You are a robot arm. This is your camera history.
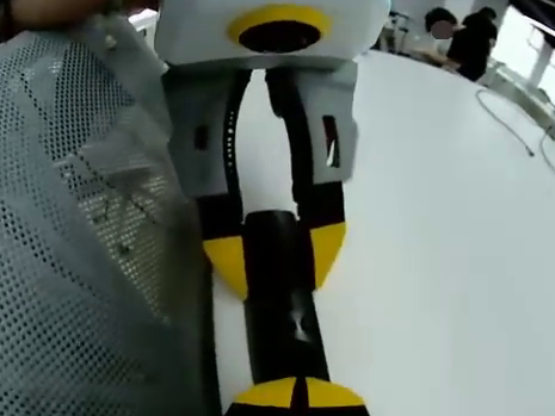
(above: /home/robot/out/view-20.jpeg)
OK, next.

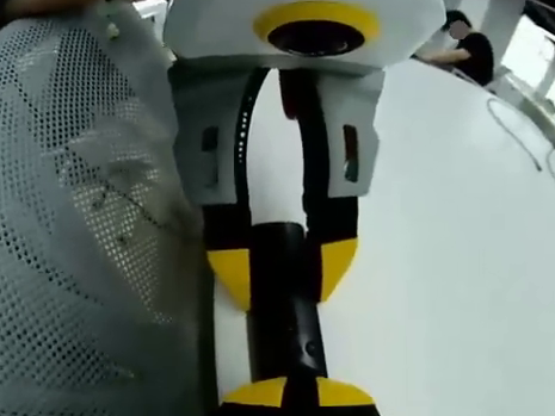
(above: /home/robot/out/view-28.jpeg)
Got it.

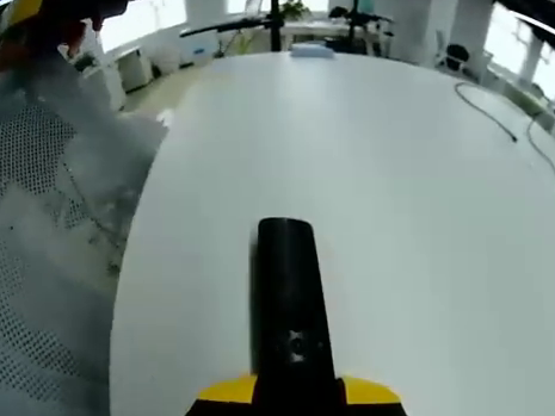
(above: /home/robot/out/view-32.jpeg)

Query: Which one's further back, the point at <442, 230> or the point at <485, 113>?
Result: The point at <485, 113> lies farther out.
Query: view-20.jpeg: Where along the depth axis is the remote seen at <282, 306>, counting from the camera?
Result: Approximately 135 mm.
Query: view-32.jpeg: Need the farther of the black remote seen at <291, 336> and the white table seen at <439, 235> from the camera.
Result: The white table, it's more distant.
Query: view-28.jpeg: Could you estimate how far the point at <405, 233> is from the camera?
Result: Roughly 188 mm.
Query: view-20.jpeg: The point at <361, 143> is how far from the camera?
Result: I'd estimate 268 mm.
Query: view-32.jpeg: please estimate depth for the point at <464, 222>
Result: Estimated at 182 mm.
